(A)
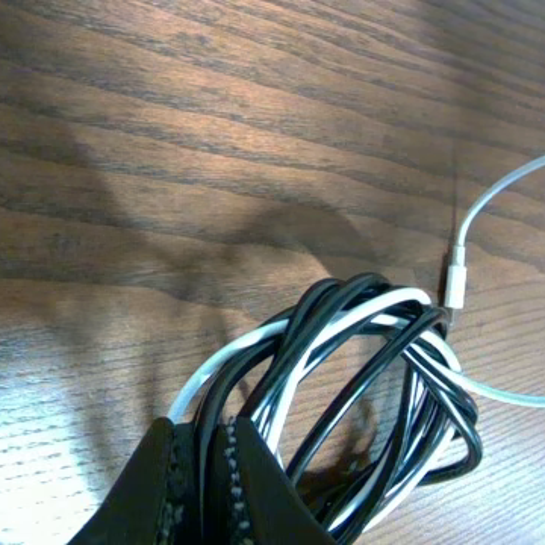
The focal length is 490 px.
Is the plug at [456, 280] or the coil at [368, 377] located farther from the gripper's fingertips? plug
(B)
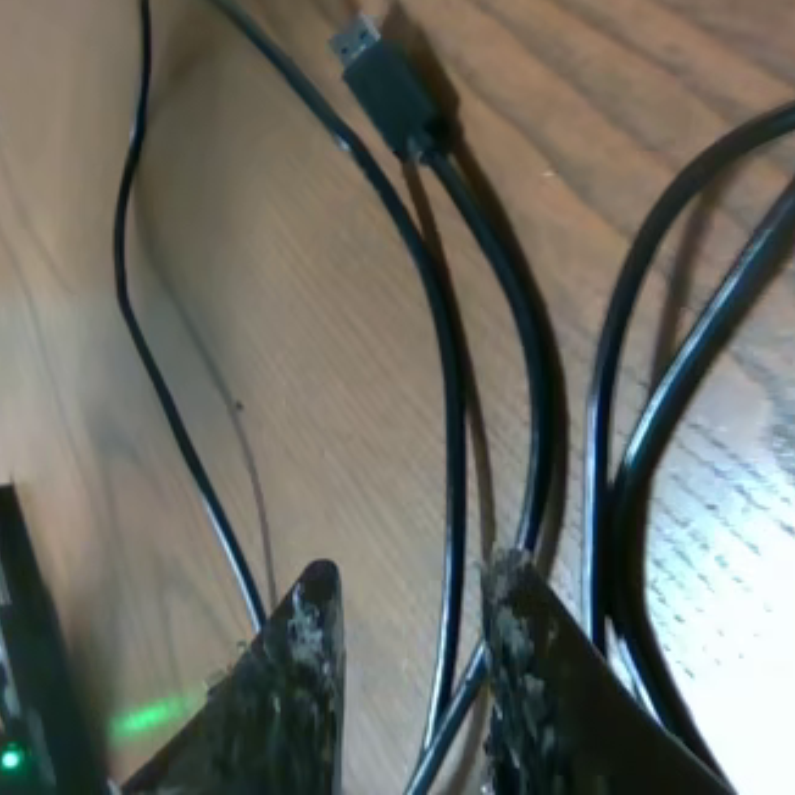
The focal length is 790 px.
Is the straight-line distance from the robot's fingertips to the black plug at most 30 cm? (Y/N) Y
